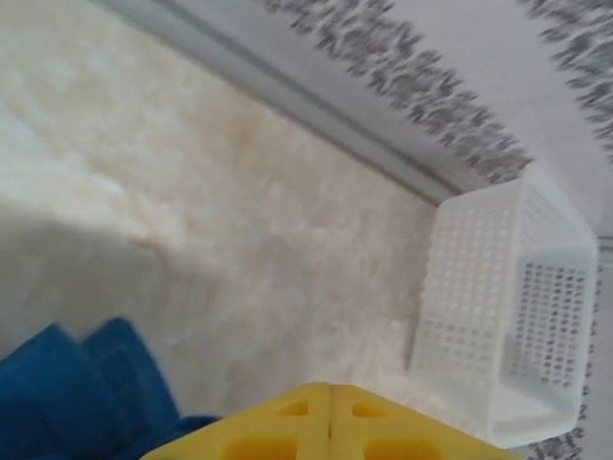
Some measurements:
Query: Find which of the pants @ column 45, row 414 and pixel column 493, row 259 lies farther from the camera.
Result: Pixel column 493, row 259
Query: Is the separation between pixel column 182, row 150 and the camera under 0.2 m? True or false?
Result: False
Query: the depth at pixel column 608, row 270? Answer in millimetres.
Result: Approx. 715 mm
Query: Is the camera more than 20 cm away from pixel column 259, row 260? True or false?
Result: True
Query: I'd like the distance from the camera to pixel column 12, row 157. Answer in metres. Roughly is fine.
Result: Approx. 0.23 m
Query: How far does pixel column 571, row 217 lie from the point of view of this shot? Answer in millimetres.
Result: Approx. 584 mm
